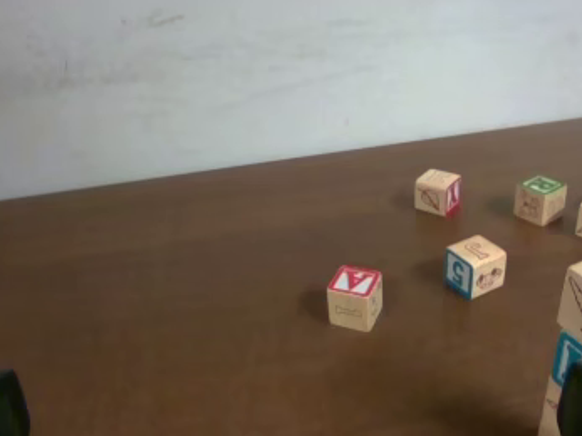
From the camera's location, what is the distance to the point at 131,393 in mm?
346

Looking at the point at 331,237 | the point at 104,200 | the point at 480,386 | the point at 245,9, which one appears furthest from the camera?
the point at 104,200

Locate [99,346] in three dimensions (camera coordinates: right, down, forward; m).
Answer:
(-0.135, 0.091, 0.388)

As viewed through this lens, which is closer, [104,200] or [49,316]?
[49,316]

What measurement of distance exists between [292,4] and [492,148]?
27.3cm

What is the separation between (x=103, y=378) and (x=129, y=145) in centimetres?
31.6

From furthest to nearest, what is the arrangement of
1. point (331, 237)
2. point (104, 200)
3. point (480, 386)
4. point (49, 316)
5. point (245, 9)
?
point (104, 200) > point (245, 9) > point (331, 237) > point (49, 316) > point (480, 386)

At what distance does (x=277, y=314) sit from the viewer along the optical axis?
0.40 m

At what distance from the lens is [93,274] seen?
46.9cm

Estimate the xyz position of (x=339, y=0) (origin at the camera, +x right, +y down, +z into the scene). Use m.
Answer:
(0.051, -0.226, 0.560)

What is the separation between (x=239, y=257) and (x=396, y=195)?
17.2cm

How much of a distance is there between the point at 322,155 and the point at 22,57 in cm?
33.5

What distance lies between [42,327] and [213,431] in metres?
0.18

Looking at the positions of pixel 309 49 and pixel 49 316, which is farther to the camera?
pixel 309 49

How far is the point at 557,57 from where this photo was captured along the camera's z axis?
24.41 inches

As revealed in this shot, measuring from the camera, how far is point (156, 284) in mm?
447

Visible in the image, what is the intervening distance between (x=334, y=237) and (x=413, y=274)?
0.09m

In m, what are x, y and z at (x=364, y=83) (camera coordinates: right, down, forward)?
(0.083, -0.152, 0.607)

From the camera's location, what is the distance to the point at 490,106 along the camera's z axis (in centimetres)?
64.0

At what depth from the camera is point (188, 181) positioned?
0.61 metres

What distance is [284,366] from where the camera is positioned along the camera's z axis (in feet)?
1.16

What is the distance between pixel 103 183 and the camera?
62.7 cm

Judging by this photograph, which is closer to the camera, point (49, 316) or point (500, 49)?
point (49, 316)
